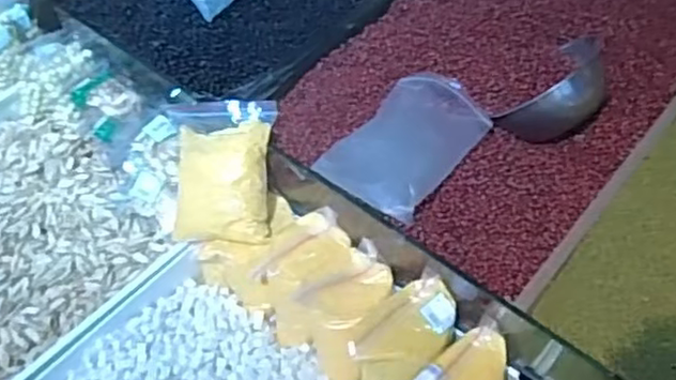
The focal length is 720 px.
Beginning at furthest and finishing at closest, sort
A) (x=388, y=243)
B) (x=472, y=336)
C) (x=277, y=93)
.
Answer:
(x=277, y=93) → (x=388, y=243) → (x=472, y=336)

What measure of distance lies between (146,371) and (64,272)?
0.578 ft

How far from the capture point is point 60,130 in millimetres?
1026

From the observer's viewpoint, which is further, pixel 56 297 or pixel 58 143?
pixel 58 143

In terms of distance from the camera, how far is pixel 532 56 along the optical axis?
0.913m

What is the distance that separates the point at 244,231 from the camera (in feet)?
2.764

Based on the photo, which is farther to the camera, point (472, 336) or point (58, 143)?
point (58, 143)

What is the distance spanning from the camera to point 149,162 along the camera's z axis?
3.039ft

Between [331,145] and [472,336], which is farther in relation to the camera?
[331,145]

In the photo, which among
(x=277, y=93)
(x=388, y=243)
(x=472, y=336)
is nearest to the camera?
(x=472, y=336)

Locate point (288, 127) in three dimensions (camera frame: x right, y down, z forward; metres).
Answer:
(-0.063, -0.078, 0.904)

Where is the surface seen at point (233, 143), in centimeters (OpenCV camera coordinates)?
(-12.2, -5.4, 83.7)

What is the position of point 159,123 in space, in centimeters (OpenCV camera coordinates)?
(-23.1, -8.6, 93.4)

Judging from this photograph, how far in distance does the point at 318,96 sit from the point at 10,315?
45.8 centimetres

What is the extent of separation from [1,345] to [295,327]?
0.341 m

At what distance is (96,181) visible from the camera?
980 millimetres

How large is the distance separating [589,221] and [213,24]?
1.791 feet

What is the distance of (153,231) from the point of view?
0.929 metres

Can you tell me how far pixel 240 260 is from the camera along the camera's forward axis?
837 millimetres

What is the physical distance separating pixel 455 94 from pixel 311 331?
0.332 meters

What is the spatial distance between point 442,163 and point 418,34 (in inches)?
8.81

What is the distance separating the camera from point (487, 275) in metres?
0.755

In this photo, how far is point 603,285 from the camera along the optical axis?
0.722 m
